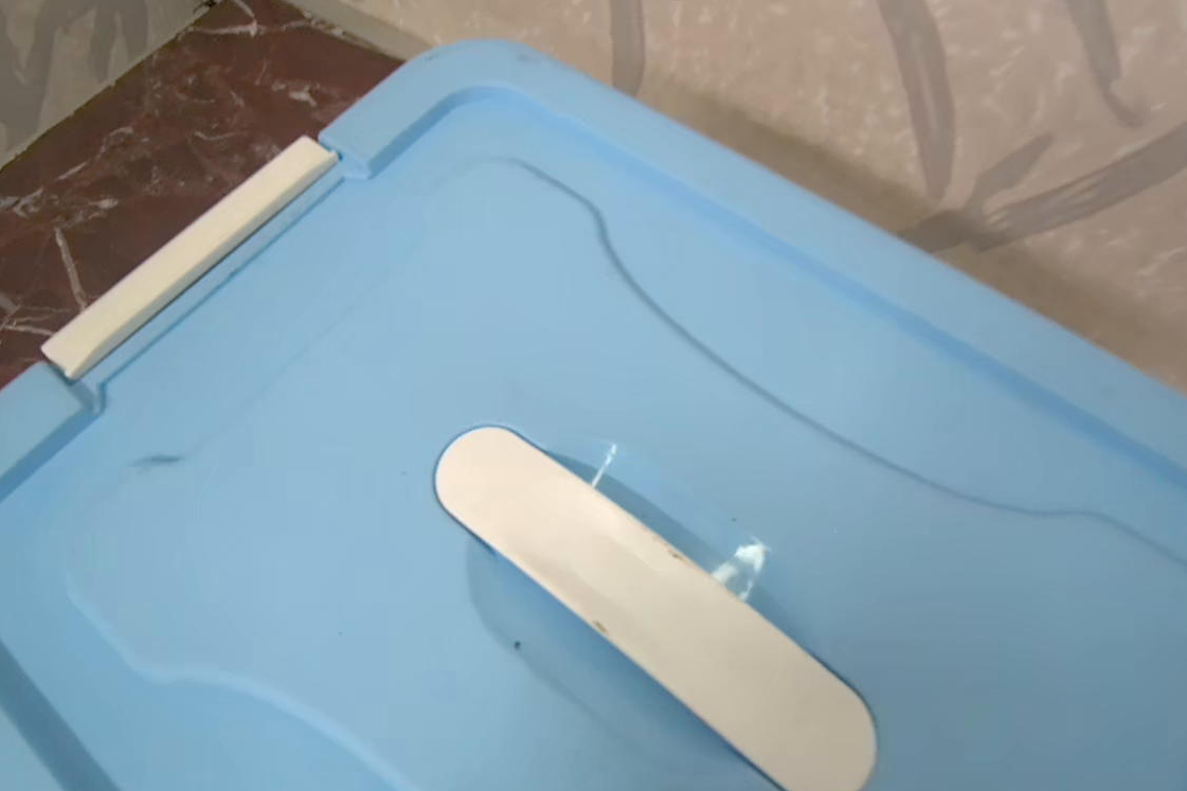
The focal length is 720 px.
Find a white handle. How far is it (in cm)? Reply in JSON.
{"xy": [650, 608], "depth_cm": 15.7}
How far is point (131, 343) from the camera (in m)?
0.197
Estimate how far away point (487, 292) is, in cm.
20.0
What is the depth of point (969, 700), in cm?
15.0
